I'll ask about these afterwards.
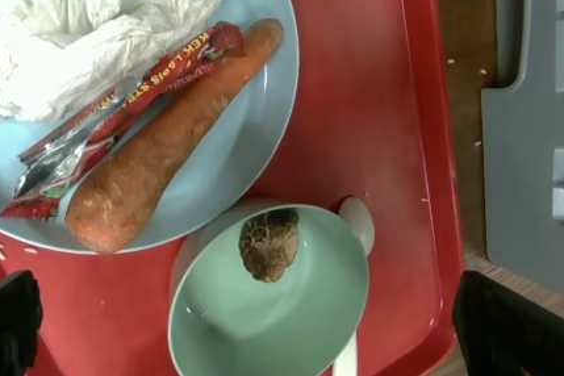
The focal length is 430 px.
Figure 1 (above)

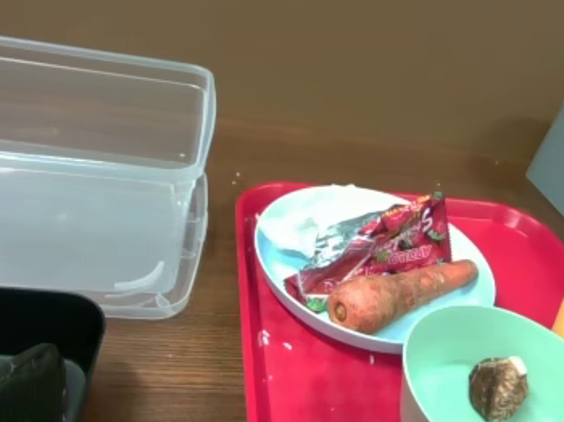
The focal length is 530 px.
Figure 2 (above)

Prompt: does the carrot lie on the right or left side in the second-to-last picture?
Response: left

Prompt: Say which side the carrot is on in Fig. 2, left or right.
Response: right

